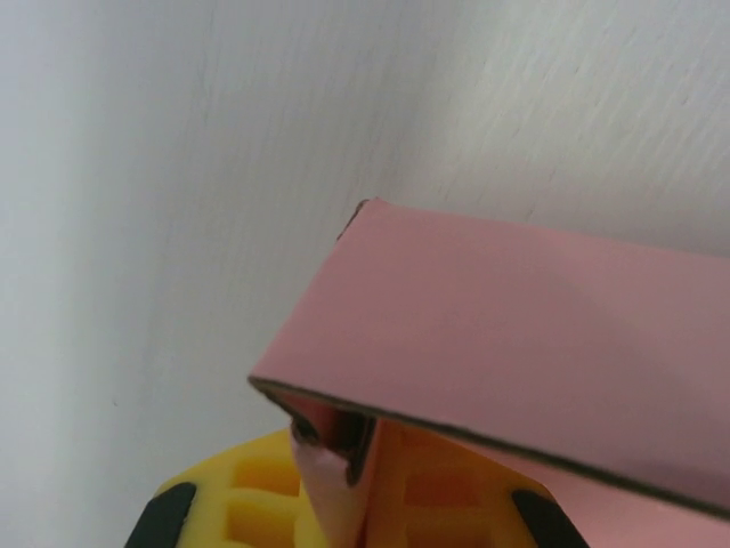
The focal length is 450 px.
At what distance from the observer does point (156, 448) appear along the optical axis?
19.4 cm

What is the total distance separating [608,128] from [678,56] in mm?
16

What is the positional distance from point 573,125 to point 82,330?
213 mm

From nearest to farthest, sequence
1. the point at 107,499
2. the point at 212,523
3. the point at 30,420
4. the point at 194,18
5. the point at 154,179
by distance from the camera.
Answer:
the point at 212,523 < the point at 194,18 < the point at 154,179 < the point at 107,499 < the point at 30,420

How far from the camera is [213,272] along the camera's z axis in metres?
0.153

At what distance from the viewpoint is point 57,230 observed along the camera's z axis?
0.644ft

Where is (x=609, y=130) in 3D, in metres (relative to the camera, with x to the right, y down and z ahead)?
(0.050, -0.029, 0.089)

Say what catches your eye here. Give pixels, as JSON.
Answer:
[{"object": "paper box", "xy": [513, 331]}]

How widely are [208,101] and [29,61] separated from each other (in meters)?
0.104

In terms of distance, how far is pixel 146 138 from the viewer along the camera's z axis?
0.507ft

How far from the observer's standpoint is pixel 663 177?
0.086 m

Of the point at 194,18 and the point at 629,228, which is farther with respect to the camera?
the point at 194,18

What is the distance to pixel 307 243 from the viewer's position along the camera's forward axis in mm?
131

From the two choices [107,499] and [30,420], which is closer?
[107,499]

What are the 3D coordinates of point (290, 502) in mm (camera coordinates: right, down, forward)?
(-12, 37, 73)

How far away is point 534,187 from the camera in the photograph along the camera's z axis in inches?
3.85

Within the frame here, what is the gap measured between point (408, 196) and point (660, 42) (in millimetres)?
58

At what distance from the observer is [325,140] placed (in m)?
0.120
